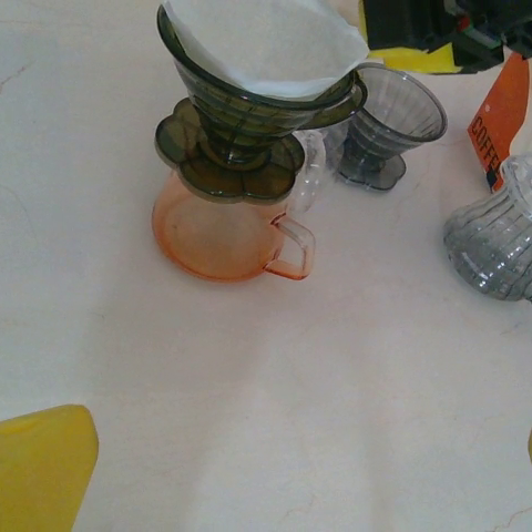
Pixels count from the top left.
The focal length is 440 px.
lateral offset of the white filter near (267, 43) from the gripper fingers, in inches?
1 in to the left
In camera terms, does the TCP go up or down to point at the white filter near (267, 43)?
Up
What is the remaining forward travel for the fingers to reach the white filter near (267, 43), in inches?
7 in
